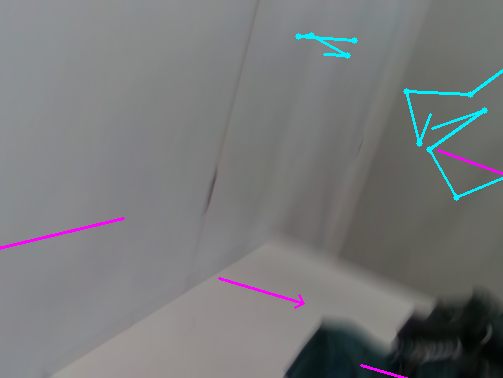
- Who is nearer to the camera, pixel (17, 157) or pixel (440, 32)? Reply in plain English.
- The closer one is pixel (17, 157).
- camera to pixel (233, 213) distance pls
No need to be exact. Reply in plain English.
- That's 604 mm.
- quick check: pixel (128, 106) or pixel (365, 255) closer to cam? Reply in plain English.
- Closer: pixel (128, 106)
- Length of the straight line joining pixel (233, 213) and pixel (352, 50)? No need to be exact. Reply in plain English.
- Straight line: 381 mm.
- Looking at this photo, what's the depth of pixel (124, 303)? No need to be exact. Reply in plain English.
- Looks like 455 mm.
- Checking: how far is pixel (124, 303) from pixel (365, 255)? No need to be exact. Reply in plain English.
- About 1272 mm apart.
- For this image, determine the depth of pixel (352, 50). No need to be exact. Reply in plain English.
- 803 mm, roughly.
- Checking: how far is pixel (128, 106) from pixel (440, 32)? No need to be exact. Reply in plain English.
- ~1319 mm
